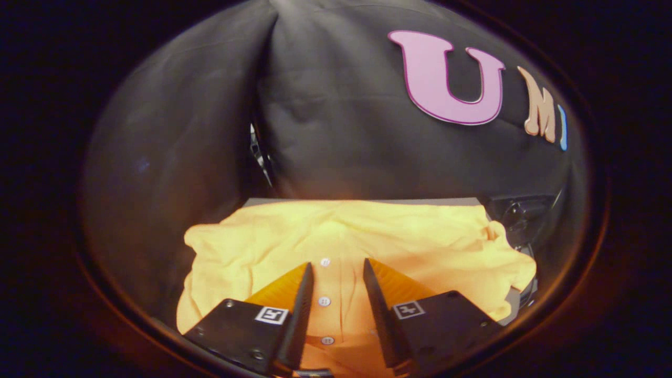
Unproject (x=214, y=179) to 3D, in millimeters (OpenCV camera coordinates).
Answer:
(-264, -39, 289)

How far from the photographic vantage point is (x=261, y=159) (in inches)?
16.23

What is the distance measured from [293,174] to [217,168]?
0.670ft

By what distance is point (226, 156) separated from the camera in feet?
1.00

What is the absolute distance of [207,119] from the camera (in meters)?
0.23

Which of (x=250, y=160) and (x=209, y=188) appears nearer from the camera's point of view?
(x=209, y=188)

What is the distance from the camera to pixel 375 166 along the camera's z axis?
41.9 centimetres

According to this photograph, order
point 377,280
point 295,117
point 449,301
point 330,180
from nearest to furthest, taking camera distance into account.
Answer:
1. point 449,301
2. point 377,280
3. point 295,117
4. point 330,180

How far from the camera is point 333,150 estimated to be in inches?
15.82

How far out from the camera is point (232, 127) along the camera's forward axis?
29.2cm

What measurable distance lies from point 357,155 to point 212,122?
34.4 centimetres

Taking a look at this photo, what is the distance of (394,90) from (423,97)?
0.07 m

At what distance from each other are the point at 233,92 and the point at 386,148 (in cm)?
38.9

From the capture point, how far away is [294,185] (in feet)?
1.53

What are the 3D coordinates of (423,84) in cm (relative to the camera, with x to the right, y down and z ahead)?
(18.1, -27.8, 26.6)

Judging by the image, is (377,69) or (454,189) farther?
(454,189)

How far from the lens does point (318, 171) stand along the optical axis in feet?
1.44

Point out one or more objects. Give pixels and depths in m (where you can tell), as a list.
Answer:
- black cloth wall [341,131]: 0.373 m
- yellow shirt [367,242]
